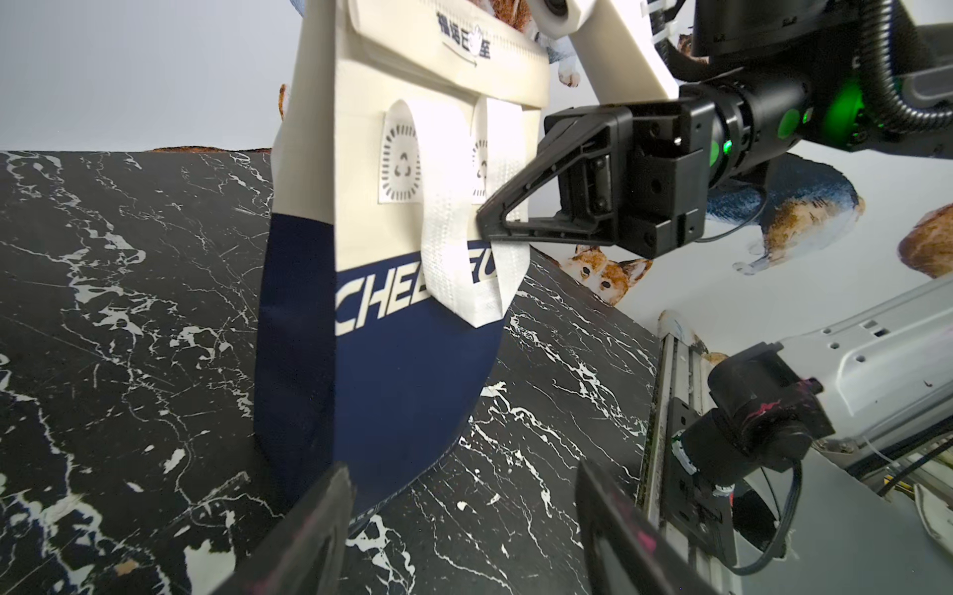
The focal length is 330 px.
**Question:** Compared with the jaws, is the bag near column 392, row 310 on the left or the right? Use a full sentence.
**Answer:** From the hand's current position, the bag near column 392, row 310 is to the left.

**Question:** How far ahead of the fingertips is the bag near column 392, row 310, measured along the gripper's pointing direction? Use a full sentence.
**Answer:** In the gripper's forward direction, the gap from the tips to the bag near column 392, row 310 measures 65 mm.

